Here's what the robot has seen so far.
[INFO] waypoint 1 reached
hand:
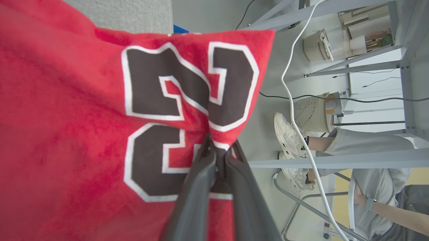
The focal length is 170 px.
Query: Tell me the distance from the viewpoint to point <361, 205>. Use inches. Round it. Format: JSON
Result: {"answer_in": 25}
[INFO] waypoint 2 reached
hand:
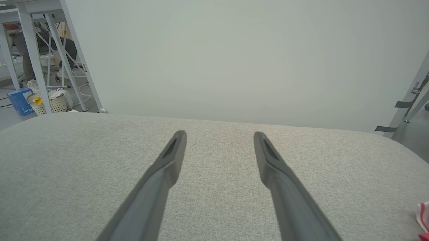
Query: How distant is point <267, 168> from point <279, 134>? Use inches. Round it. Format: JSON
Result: {"answer_in": 12}
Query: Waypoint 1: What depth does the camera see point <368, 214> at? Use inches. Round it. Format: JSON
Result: {"answer_in": 25}
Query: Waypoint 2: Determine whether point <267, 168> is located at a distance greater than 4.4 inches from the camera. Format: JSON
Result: {"answer": false}
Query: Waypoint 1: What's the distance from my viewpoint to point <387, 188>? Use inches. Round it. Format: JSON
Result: {"answer_in": 23}
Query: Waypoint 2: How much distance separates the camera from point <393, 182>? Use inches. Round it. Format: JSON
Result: {"answer_in": 10}
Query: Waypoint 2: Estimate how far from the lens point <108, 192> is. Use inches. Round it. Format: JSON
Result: {"answer_in": 9}
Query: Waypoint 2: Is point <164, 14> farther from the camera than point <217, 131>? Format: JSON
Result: {"answer": true}
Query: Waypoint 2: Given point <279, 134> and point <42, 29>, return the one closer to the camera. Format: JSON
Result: {"answer": "point <279, 134>"}
